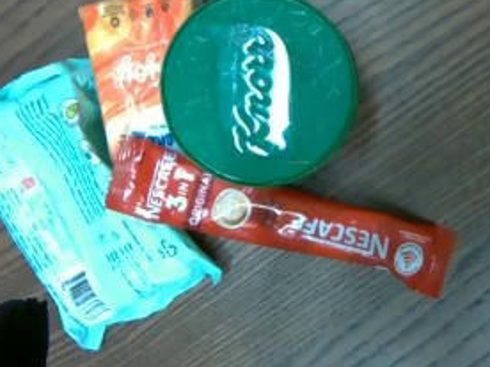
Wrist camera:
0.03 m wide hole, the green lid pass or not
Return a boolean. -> False
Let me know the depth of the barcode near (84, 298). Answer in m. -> 0.264 m.
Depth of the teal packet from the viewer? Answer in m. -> 0.260 m.
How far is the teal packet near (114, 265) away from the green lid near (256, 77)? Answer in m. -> 0.128 m.
